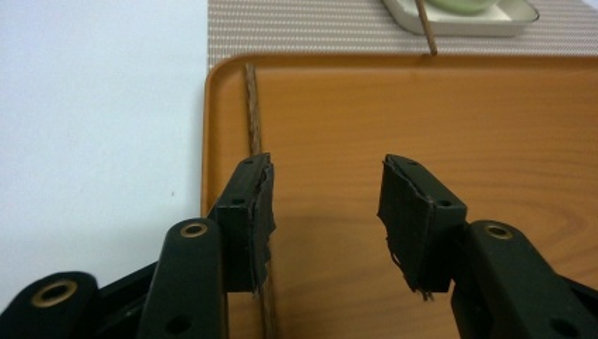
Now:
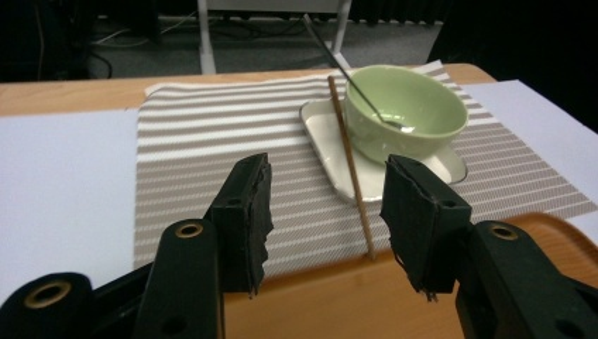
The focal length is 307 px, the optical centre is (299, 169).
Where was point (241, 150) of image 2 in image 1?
out of view
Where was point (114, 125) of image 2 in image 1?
out of view
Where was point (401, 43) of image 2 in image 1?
out of view
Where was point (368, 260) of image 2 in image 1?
[427, 64]
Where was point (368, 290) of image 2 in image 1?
[425, 85]
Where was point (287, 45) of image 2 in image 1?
out of view
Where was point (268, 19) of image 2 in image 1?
out of view
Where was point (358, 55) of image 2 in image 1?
out of view
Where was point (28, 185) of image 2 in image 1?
out of view
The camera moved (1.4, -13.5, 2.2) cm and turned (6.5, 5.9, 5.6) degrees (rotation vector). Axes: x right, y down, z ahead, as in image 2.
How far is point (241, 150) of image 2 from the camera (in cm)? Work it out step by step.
In image 1: out of view, so can't triangulate
Depth: about 31.7 cm
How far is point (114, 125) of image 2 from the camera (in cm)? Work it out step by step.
In image 1: out of view, so can't triangulate
Depth: about 31.8 cm
